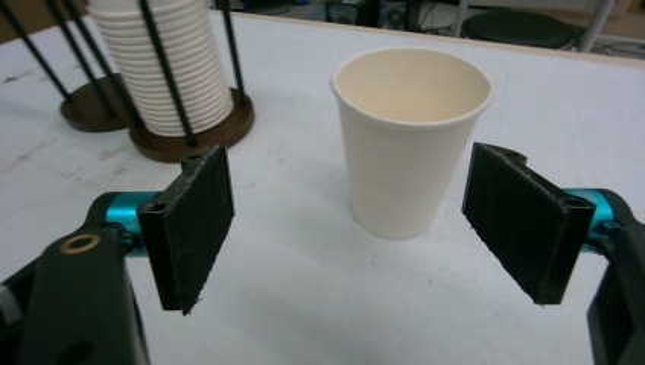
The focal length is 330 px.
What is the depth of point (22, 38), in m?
0.28
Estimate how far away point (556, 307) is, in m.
0.16
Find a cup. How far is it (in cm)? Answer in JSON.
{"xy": [411, 140], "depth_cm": 14.0}
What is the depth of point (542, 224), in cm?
7.3
